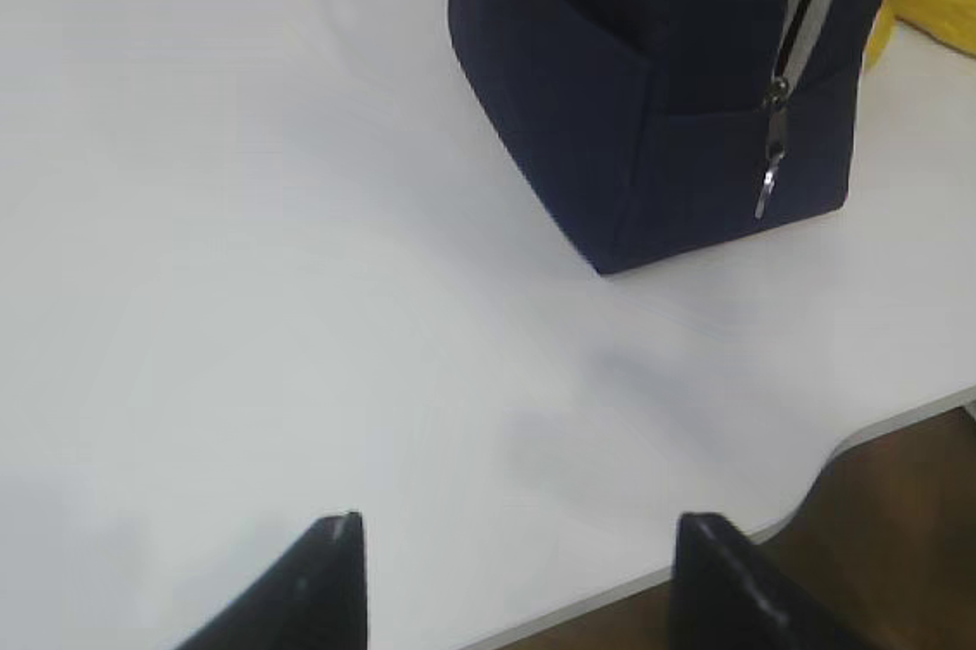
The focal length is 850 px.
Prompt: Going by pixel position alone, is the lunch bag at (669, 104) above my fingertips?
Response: Yes.

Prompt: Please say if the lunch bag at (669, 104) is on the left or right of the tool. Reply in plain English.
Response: Going by the photo, right.

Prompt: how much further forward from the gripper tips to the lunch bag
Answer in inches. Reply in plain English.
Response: Around 10.0 inches forward.

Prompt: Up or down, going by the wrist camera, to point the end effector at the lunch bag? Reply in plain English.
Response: Shift up.

